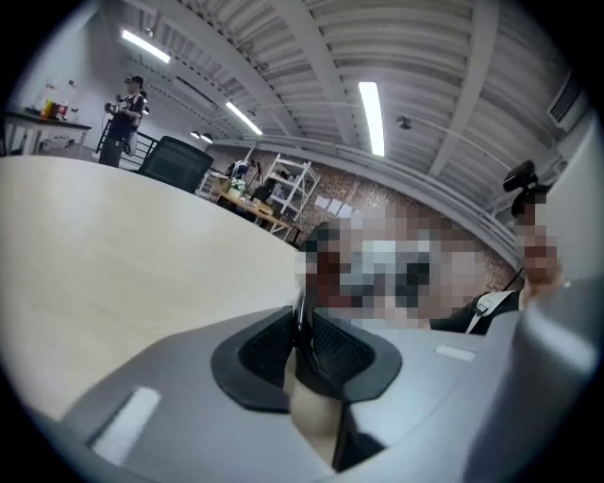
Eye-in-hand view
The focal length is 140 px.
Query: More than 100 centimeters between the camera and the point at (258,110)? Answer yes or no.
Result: Yes
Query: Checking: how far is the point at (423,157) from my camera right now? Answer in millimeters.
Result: 1925 millimeters
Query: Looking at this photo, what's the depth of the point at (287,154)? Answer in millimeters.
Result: 3873 millimeters
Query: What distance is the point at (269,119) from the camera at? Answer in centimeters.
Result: 312.5 centimeters
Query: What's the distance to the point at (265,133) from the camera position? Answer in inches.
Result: 146.8 inches
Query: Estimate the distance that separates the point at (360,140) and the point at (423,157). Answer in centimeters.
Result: 134.7 centimeters
